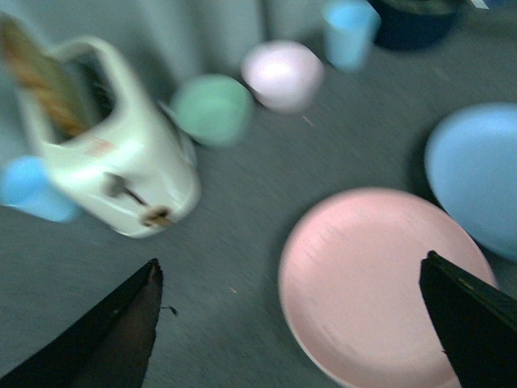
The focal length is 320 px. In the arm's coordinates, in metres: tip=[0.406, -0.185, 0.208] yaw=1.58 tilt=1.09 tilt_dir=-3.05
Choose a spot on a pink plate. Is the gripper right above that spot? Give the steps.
Pink plate: at (356, 314)
Where the gripper would land: (299, 362)
Error right in the image ≈ 0.066 m
Error up in the image ≈ 0.048 m
Image right, in the arm's axes = (cos(yaw), sin(yaw)) = (cos(1.58), sin(1.58)) = (-0.009, 1.000)
Image up, in the arm's axes = (-sin(yaw), cos(yaw)) = (-1.000, -0.009)
Move = error right × image right + error up × image up = 0.066 × (-0.009, 1.000) + 0.048 × (-1.000, -0.009) = (-0.049, 0.066) m
Target = tip + move = (0.406, -0.185) + (-0.049, 0.066) = (0.357, -0.119) m
Length of the move = √((-0.049)² + 0.066²) = 0.082 m
Lined up (within 0.02 m)? 0.082 ≥ 0.02, so no
